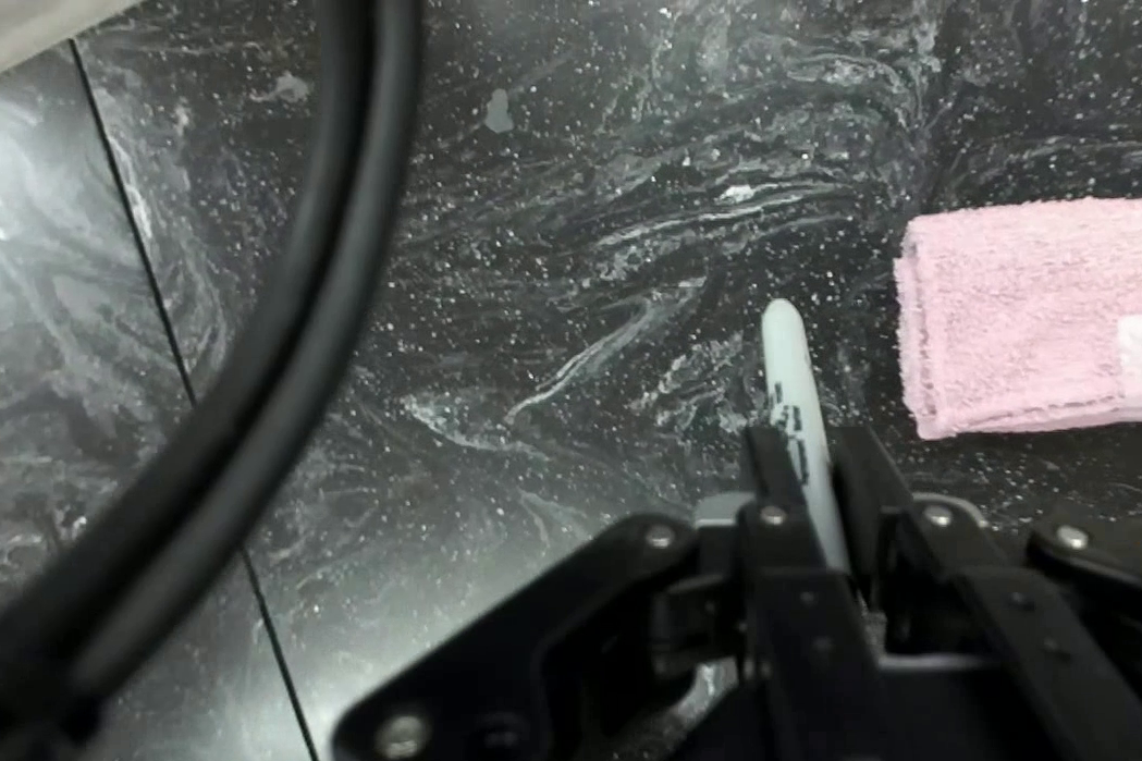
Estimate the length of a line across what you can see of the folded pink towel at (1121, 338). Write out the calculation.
Real span: about 7.3 cm
Edges: (1121, 199), (1121, 421)
Span in pixels = 421 - 199 = 222 px
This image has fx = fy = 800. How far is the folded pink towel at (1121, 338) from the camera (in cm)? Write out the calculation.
Distance = focal length * real span / span in pixels = 800 * 7.3 / 222 = 26.3 cm
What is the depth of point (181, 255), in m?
0.365
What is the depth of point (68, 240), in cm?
37.7
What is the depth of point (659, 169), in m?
0.311
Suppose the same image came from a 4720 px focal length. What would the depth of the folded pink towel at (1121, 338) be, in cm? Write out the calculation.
Distance = focal length * real span / span in pixels = 4720 * 7.3 / 222 = 155.2 cm
